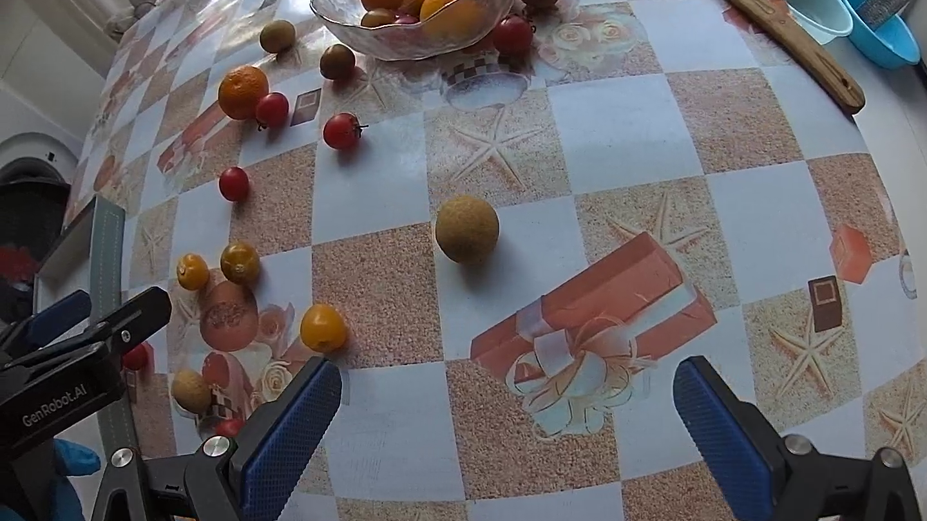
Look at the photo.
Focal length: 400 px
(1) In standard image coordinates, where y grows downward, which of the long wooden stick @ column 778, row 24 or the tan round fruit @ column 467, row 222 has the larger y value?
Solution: The tan round fruit
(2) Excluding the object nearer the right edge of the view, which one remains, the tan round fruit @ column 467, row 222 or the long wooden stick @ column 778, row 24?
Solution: The tan round fruit
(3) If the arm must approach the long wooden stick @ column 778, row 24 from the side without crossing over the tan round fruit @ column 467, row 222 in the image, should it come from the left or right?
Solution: Right
